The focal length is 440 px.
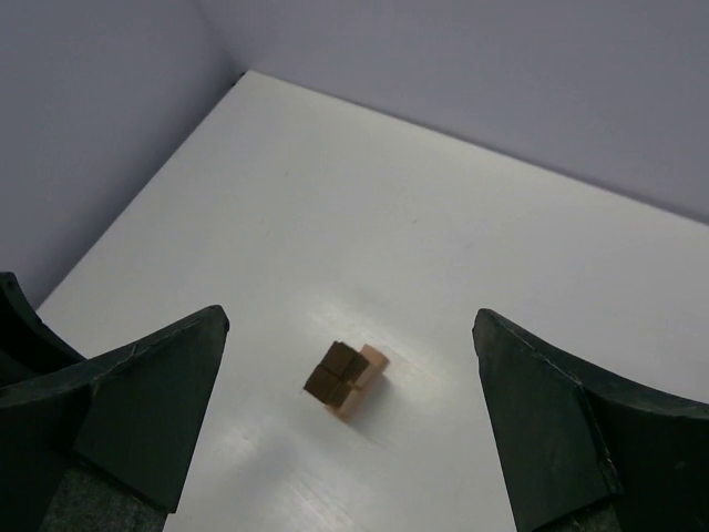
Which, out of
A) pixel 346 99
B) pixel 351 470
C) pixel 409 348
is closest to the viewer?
pixel 351 470

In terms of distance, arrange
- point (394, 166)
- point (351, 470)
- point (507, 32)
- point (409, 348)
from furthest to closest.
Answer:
1. point (394, 166)
2. point (409, 348)
3. point (351, 470)
4. point (507, 32)

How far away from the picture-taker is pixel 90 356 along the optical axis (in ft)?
2.165

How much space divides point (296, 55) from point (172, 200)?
0.325m

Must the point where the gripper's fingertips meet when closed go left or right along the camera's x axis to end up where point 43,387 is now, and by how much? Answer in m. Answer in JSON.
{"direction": "left", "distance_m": 0.054}

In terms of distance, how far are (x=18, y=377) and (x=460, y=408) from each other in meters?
0.393

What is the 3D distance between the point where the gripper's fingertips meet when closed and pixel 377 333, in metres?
0.400

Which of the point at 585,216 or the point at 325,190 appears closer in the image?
the point at 585,216

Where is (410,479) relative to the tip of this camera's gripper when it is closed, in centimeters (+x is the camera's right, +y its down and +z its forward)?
(5.5, 21.1, 31.2)

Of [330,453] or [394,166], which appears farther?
[394,166]

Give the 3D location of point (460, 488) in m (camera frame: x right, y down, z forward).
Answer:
(0.099, 0.230, 0.444)

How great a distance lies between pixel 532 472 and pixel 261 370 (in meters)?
0.506

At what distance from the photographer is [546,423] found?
0.294 ft

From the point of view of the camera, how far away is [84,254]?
0.801 metres

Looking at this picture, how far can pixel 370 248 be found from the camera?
598 millimetres

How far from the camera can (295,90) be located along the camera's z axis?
0.790 metres

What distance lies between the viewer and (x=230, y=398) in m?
0.562

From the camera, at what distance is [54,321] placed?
713 mm

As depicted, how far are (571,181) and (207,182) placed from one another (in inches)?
22.47

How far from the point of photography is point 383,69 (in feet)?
2.015

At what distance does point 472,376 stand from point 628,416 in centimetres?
44.6

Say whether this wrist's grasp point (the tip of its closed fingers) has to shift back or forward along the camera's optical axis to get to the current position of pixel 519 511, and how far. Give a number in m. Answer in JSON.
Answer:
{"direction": "back", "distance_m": 0.043}

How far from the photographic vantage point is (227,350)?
0.593 metres

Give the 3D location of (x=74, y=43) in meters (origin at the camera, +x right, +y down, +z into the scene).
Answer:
(-0.446, -0.339, 0.665)

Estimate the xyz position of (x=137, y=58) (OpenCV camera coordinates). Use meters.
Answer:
(-0.388, -0.353, 0.742)

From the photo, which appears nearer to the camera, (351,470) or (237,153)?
(351,470)

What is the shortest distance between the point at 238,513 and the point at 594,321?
456 millimetres
